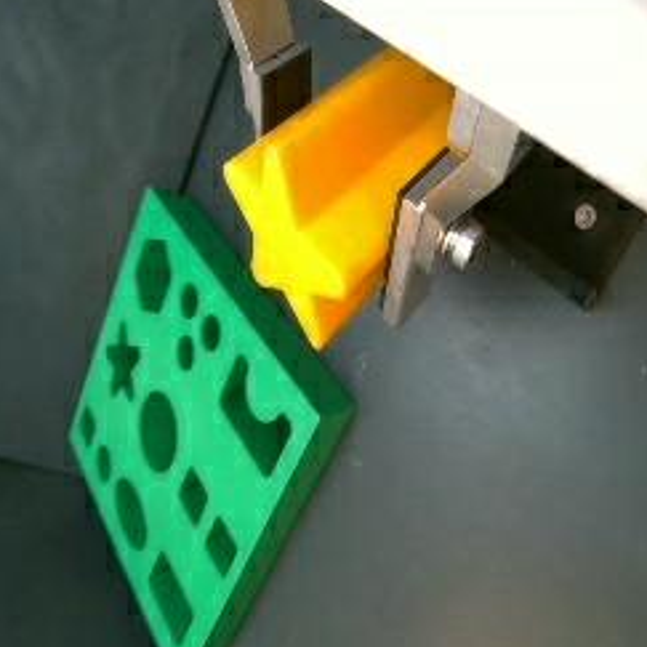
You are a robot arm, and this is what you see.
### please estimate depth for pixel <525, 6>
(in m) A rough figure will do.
0.06

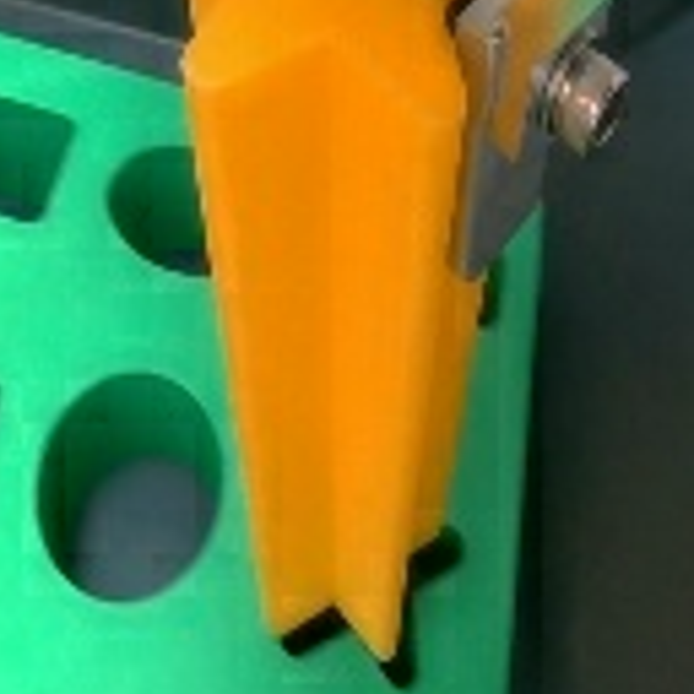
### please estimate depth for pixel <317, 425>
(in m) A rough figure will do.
0.16

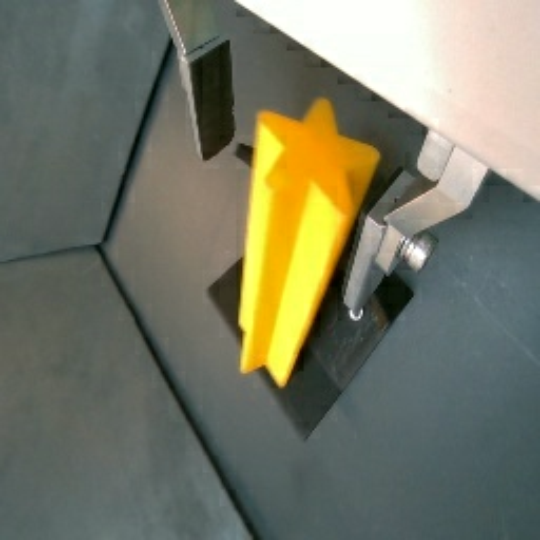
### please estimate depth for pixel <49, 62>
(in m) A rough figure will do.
0.33

